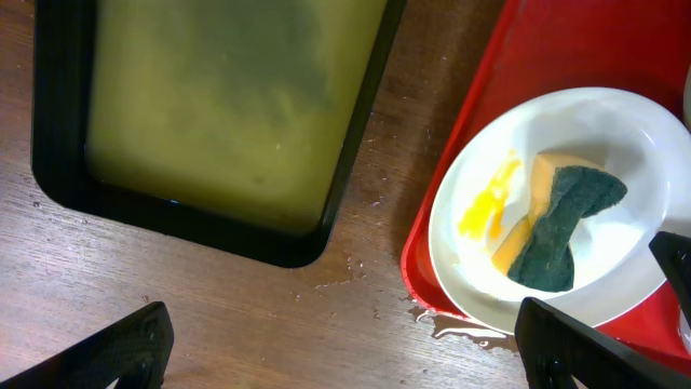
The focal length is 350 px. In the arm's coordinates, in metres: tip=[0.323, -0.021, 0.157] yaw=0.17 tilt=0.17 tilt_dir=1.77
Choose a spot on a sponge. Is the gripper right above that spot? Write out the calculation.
Sponge: pixel (584, 189)
Spot straight below the gripper: (346, 180)
Error right in the image ≈ 0.152 m
Error up in the image ≈ 0.002 m
Image right, in the arm's axes = (cos(yaw), sin(yaw)) = (cos(0.17), sin(0.17)) = (0.986, 0.169)
Image up, in the arm's axes = (-sin(yaw), cos(yaw)) = (-0.169, 0.986)
Move = error right × image right + error up × image up = 0.152 × (0.986, 0.169) + 0.002 × (-0.169, 0.986) = (0.150, 0.028) m
New position = tip + move = (0.323, -0.021) + (0.150, 0.028) = (0.473, 0.007) m
Distance to move = √(0.150² + 0.028²) = 0.153 m
Lined up (within 0.02 m)? 0.153 ≥ 0.02, so no
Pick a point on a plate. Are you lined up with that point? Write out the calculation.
Plate: pixel (600, 124)
Spot straight below the gripper: (346, 180)
Error right in the image ≈ 0.174 m
Error up in the image ≈ 0.040 m
Image right, in the arm's axes = (cos(yaw), sin(yaw)) = (cos(0.17), sin(0.17)) = (0.986, 0.169)
Image up, in the arm's axes = (-sin(yaw), cos(yaw)) = (-0.169, 0.986)
Move = error right × image right + error up × image up = 0.174 × (0.986, 0.169) + 0.040 × (-0.169, 0.986) = (0.165, 0.069) m
New position = tip + move = (0.323, -0.021) + (0.165, 0.069) = (0.488, 0.048) m
Distance to move = √(0.165² + 0.069²) = 0.179 m
Lined up (within 0.02 m)? 0.179 ≥ 0.02, so no
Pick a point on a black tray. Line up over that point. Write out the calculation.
Black tray: pixel (66, 17)
Spot straight below the gripper: (346, 180)
Error right in the image ≈ -0.161 m
Error up in the image ≈ 0.098 m
Image right, in the arm's axes = (cos(yaw), sin(yaw)) = (cos(0.17), sin(0.17)) = (0.986, 0.169)
Image up, in the arm's axes = (-sin(yaw), cos(yaw)) = (-0.169, 0.986)
Move = error right × image right + error up × image up = -0.161 × (0.986, 0.169) + 0.098 × (-0.169, 0.986) = (-0.175, 0.069) m
New position = tip + move = (0.323, -0.021) + (-0.175, 0.069) = (0.148, 0.048) m
Distance to move = √((-0.175)² + 0.069²) = 0.188 m
Already lined up (within 0.02 m)? 0.188 ≥ 0.02, so no
